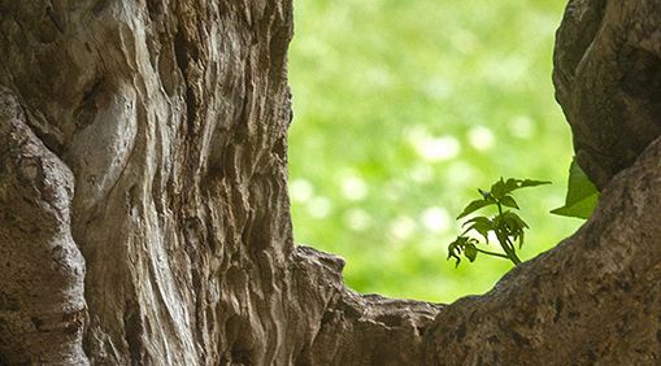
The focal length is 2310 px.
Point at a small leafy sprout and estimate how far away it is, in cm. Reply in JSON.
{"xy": [494, 223], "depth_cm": 191.0}
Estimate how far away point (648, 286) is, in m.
1.680
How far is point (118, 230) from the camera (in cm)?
166.8
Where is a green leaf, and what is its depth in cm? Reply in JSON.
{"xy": [578, 195], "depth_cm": 190.5}
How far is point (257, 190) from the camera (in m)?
1.828
